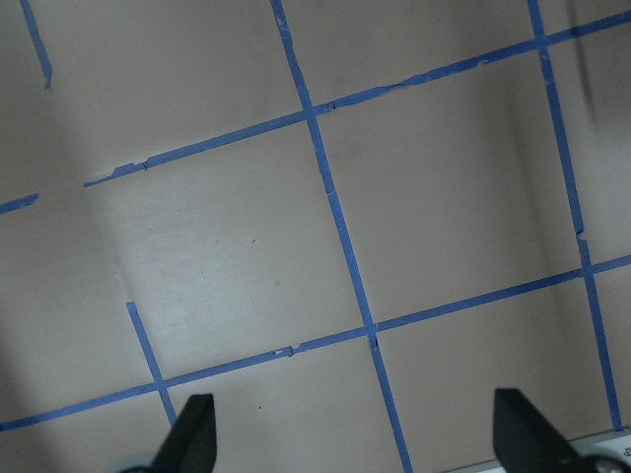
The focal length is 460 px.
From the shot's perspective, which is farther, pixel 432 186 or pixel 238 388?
pixel 238 388

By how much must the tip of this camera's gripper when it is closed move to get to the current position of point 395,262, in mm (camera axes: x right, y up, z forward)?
(72, 30, 330)

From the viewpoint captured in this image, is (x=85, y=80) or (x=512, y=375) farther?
(x=512, y=375)

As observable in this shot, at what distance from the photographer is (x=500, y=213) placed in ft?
1.570

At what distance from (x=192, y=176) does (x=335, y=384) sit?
0.908 ft

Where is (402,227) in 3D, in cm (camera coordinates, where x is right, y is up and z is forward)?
(9.0, 1.0, 48.4)

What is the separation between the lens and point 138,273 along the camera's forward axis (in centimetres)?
50.1

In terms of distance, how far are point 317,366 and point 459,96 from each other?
1.061 feet

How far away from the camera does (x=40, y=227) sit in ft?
1.626

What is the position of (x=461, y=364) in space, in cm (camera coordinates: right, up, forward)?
(15.9, -14.1, 50.7)

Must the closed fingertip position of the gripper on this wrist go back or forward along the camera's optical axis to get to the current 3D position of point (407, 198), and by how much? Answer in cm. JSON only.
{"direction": "forward", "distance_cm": 31.9}

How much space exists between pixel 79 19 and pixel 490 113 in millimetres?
425

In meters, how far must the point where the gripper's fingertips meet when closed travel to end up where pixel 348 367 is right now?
0.363

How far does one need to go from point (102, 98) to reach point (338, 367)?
38.1 cm

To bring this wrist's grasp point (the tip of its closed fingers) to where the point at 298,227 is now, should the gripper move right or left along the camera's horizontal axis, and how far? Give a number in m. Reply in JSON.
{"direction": "left", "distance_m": 0.032}

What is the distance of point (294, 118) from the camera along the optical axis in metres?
0.469

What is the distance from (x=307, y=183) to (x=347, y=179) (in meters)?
0.042

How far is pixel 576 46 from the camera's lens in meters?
0.449

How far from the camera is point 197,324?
1.668ft

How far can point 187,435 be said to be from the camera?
11.9 cm

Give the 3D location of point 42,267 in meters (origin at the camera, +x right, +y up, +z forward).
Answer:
(-0.302, -0.034, 0.503)

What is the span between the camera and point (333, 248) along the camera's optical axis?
490 millimetres

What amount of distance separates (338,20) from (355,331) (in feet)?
1.059

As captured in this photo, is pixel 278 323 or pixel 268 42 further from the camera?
pixel 278 323

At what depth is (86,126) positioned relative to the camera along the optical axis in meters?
0.477
